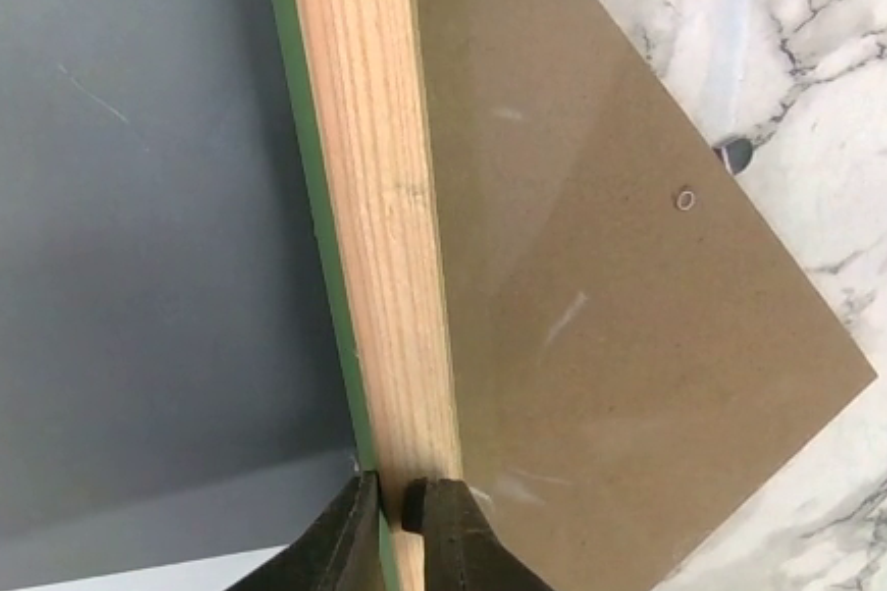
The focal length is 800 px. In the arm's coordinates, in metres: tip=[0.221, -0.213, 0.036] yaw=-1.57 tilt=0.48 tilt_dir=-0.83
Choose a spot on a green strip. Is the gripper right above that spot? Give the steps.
Green strip: at (351, 353)
Going straight down, the gripper lands at: (402, 490)
Offset right in the picture ≈ -0.006 m
Offset up in the picture ≈ 0.028 m
Picture right, in the arm's axes = (cos(yaw), sin(yaw)) = (cos(-1.57), sin(-1.57)) = (0.001, -1.000)
Picture up, in the arm's axes = (-sin(yaw), cos(yaw)) = (1.000, 0.001)
Move = offset right * picture right + offset up * picture up = -0.006 * (0.001, -1.000) + 0.028 * (1.000, 0.001) = (0.028, 0.006) m
Target = tip + move = (0.221, -0.213) + (0.028, 0.006) = (0.249, -0.207) m
Length of the move = sqrt(0.028^2 + 0.006^2) = 0.029 m
Lined up (within 0.02 m)? 0.029 >= 0.02, so no
